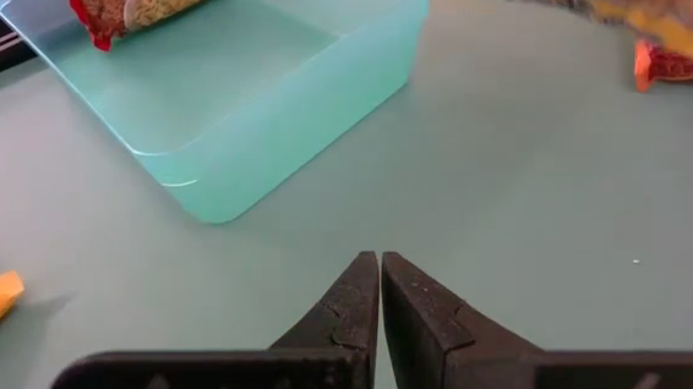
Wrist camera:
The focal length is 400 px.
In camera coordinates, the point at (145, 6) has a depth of 30.7 centimetres.
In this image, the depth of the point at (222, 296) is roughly 18.5 centimetres.
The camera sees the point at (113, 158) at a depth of 24.4 centimetres.
